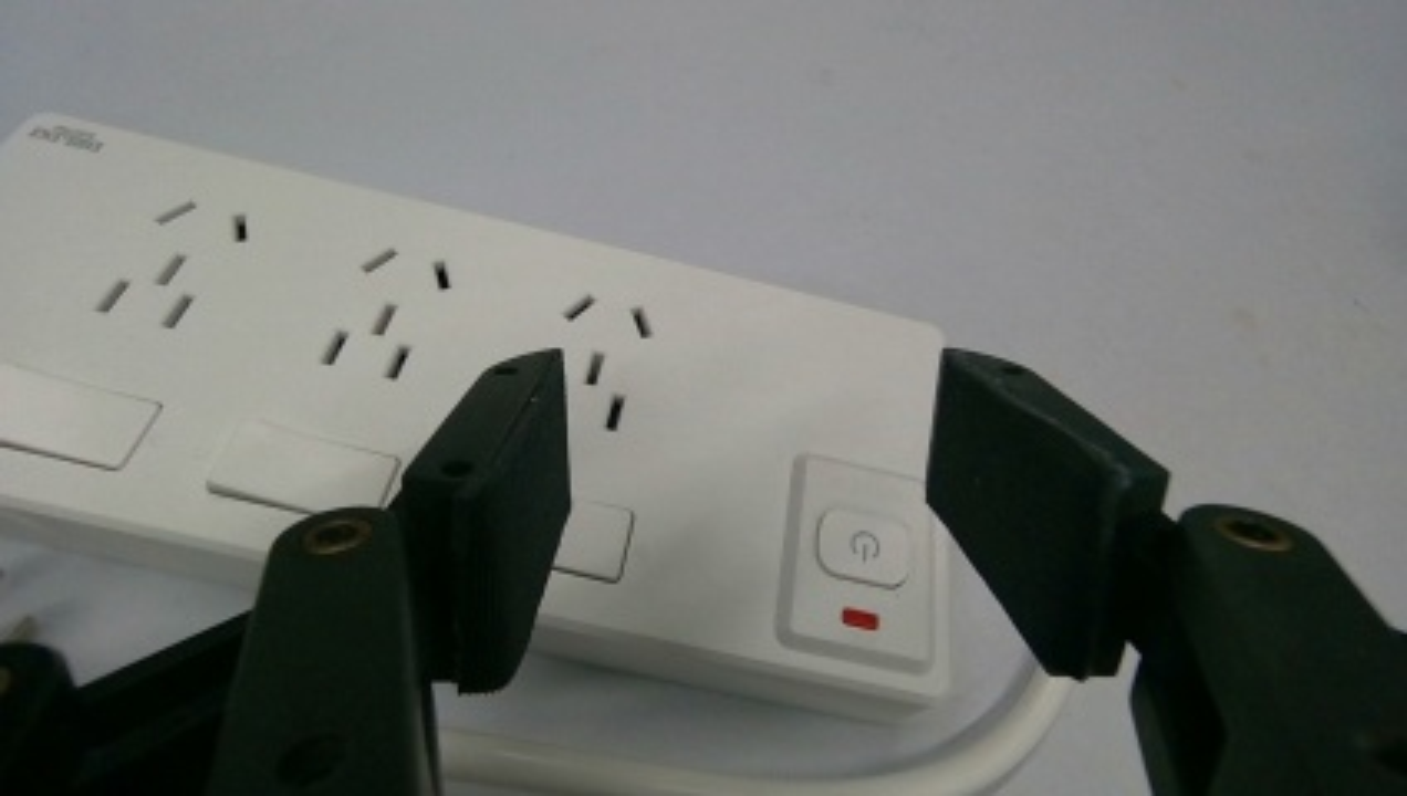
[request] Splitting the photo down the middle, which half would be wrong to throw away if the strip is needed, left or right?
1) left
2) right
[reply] 1
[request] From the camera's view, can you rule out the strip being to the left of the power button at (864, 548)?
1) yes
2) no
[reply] 2
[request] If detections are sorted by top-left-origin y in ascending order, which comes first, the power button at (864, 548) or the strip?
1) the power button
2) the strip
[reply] 2
